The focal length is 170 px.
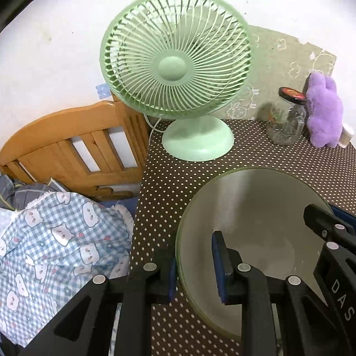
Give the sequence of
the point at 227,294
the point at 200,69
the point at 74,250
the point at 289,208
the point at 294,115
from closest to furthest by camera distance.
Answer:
the point at 227,294 → the point at 289,208 → the point at 200,69 → the point at 294,115 → the point at 74,250

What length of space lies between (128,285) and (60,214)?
0.663 meters

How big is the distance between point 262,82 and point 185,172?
32.0 cm

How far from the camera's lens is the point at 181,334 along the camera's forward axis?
0.516 feet

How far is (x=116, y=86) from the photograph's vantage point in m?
0.217

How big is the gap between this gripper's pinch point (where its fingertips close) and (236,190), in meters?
0.047

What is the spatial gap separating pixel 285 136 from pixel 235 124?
0.476 feet

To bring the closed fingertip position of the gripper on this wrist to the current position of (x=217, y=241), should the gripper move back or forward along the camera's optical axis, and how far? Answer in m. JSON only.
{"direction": "back", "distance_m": 0.029}

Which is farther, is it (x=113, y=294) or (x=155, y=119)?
(x=155, y=119)

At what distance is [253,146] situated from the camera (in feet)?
1.213

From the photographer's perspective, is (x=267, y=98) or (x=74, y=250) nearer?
(x=267, y=98)

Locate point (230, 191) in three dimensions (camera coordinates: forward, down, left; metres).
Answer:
(0.124, 0.010, -0.040)

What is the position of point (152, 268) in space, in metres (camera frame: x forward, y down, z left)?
(0.075, 0.045, 0.013)

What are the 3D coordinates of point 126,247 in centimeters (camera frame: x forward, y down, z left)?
(49.3, 22.0, 17.0)

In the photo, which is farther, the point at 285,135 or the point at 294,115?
the point at 285,135

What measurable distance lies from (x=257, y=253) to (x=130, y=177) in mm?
572

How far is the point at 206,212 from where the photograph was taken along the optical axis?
0.376 ft

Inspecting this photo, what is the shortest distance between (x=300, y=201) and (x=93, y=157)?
0.609 m

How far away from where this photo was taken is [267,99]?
1.286ft

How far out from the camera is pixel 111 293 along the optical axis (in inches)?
2.42

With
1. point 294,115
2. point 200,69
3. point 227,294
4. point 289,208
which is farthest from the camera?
point 294,115

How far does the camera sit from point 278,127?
1.094 feet

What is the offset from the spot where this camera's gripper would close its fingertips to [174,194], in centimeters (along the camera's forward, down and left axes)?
(18.1, -1.4, 1.9)

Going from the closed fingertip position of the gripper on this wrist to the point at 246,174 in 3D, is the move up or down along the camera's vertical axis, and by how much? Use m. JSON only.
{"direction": "up", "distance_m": 0.048}

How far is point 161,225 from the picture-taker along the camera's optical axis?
0.897 ft

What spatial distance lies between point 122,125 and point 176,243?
0.427 m

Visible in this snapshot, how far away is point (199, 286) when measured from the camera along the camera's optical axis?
8.3 centimetres
